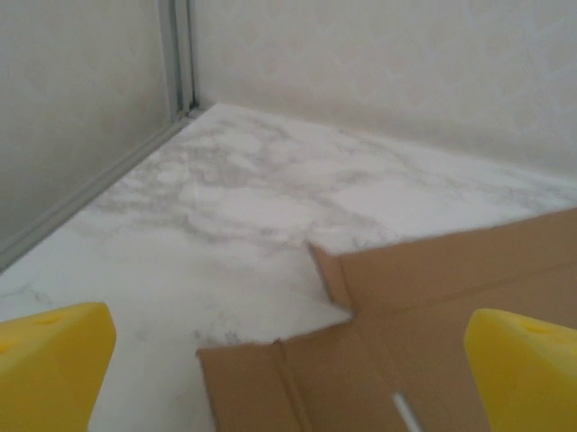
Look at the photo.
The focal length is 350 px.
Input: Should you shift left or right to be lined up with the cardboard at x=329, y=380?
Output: right
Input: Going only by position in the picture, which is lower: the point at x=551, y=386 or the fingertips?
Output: the point at x=551, y=386
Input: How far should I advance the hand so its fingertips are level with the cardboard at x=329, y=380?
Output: 2.4 inches
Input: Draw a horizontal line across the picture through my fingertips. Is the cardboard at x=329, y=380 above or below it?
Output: below
